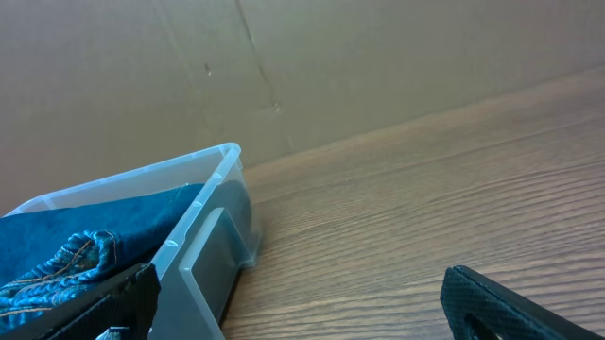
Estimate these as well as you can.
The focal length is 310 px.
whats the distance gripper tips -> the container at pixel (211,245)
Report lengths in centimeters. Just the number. 22.9
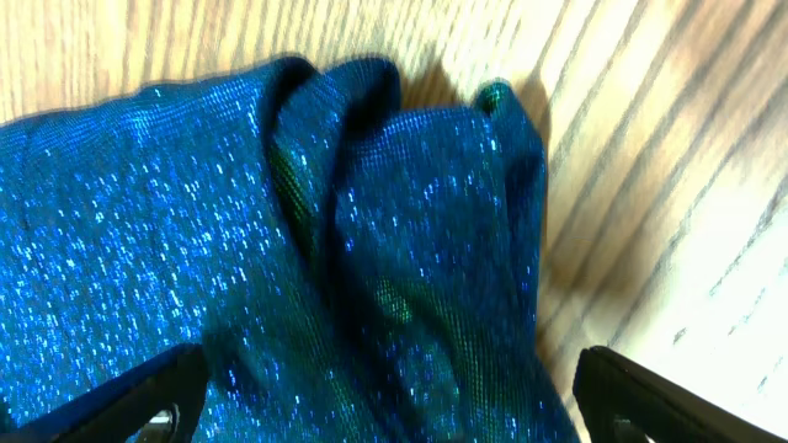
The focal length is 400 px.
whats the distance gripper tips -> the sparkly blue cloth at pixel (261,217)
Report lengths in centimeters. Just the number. 4.7
